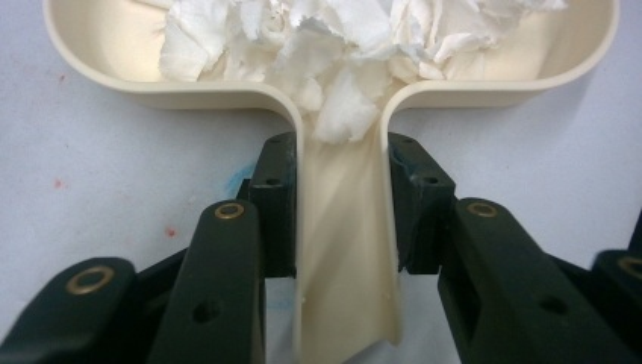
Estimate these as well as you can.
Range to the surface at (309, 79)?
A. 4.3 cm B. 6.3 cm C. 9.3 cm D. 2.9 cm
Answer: C. 9.3 cm
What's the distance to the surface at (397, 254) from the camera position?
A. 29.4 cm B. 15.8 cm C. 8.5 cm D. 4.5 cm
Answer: C. 8.5 cm
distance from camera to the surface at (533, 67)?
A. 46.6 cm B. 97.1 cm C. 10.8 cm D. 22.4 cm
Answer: C. 10.8 cm
